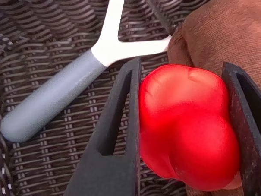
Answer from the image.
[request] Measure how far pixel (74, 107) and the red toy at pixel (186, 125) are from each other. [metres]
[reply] That's roughly 0.140 m.
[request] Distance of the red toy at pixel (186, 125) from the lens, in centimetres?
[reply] 9.6 cm.
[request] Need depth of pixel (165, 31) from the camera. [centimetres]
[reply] It's 21.7 cm away.
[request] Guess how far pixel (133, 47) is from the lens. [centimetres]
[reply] The camera is 19.9 cm from pixel (133, 47).
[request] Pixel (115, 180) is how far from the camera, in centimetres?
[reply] Approximately 7.3 cm.
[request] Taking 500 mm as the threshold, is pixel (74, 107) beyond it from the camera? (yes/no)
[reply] no
